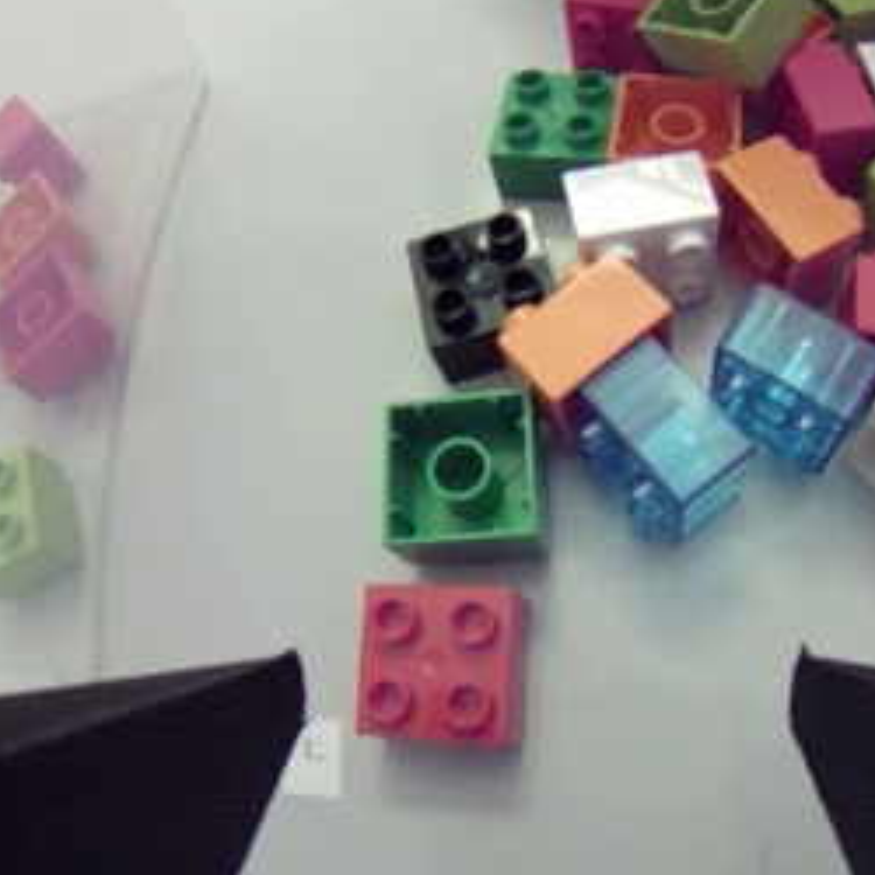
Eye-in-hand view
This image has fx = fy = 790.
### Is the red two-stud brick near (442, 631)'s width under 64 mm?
Yes

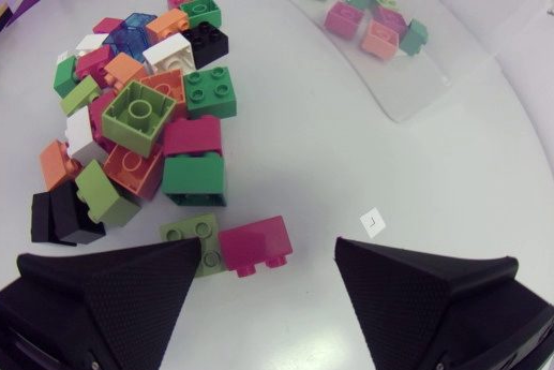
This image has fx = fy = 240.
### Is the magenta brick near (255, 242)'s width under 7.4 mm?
No

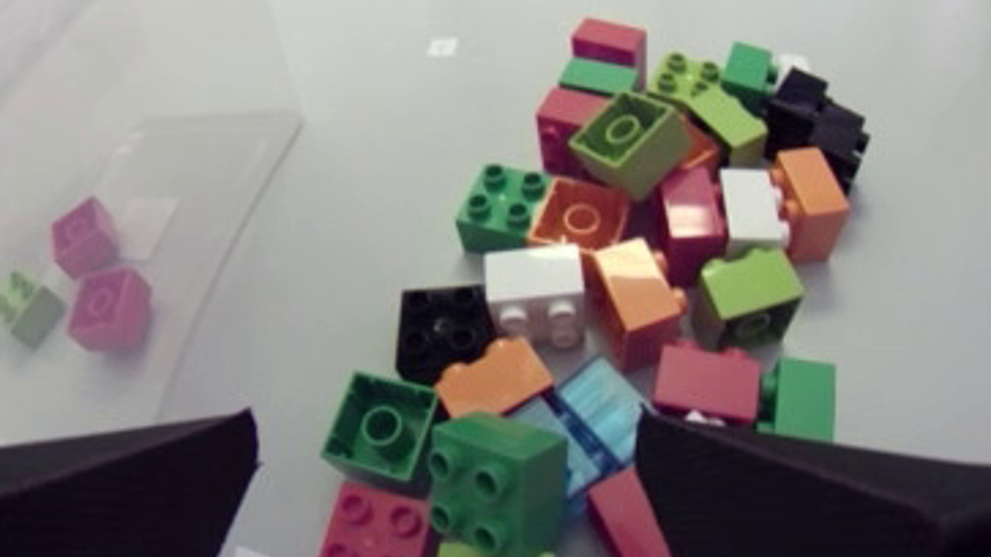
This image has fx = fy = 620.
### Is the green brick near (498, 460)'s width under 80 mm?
Yes

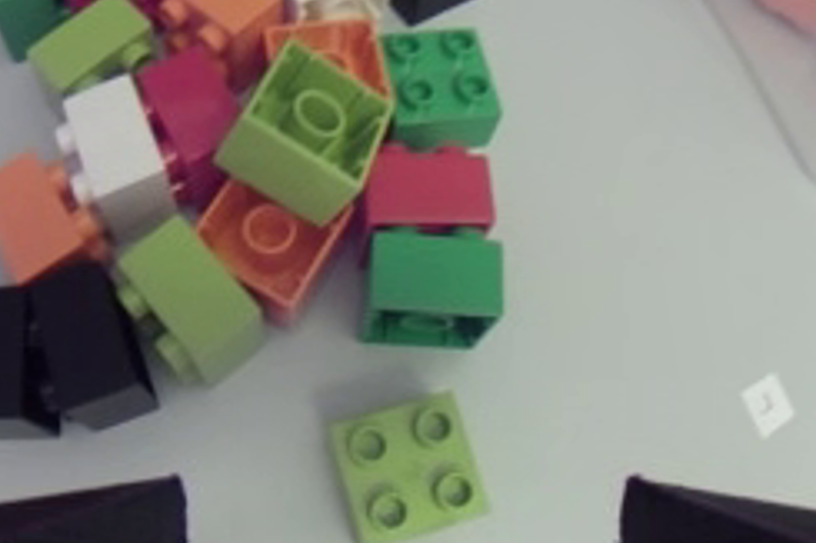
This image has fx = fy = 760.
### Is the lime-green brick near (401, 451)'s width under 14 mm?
No

